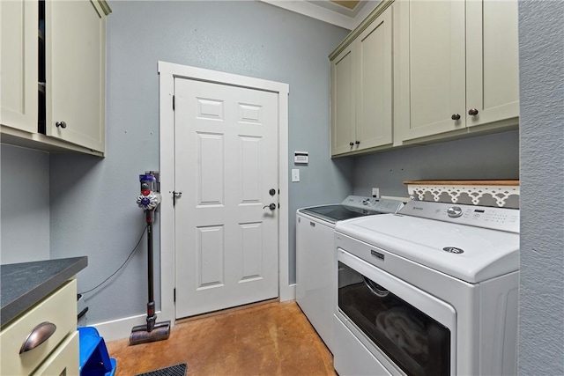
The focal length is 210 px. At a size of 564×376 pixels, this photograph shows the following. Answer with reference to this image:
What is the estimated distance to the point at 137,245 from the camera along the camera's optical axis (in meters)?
1.62

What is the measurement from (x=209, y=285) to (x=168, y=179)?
99 cm

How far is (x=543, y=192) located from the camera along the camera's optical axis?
35 cm

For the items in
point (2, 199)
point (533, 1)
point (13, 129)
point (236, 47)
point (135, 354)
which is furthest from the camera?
point (236, 47)

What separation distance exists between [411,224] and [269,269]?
1.34 m

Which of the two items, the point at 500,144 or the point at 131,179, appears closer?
the point at 500,144

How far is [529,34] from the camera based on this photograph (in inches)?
14.5

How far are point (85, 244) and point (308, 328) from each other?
1816 millimetres

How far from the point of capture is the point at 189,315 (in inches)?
69.4

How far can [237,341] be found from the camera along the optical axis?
1535mm

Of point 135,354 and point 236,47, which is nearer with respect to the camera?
point 135,354

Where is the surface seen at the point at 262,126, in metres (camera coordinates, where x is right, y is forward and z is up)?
(-0.19, 1.97, 0.59)

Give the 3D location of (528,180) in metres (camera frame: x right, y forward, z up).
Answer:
(0.44, 0.37, 0.01)

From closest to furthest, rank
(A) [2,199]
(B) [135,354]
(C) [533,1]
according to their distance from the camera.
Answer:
(C) [533,1], (A) [2,199], (B) [135,354]

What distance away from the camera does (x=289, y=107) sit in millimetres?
2062

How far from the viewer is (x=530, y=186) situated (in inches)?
14.3

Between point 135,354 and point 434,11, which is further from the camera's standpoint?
point 135,354

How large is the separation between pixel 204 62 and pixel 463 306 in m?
2.22

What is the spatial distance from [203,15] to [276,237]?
210 cm

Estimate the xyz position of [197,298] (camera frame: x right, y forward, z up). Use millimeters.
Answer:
(-731, 1785, -964)

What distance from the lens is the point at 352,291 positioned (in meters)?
1.11

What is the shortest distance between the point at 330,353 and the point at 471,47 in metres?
1.97

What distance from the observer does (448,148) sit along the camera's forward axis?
1435 millimetres
